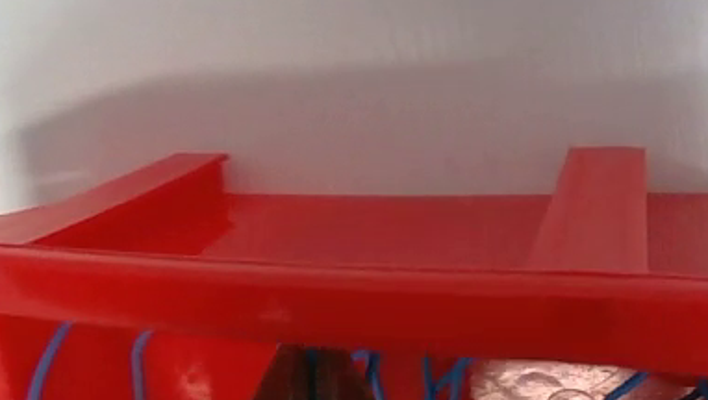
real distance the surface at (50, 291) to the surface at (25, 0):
4.3 inches.
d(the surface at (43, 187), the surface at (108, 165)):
0.9 inches.
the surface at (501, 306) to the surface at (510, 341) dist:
0.2 inches.
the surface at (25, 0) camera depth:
7.8 inches.
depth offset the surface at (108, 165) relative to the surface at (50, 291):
3.4 inches.
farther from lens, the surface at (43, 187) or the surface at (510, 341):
The surface at (43, 187).
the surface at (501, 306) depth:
3.7 inches.
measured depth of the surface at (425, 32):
6.7 inches.
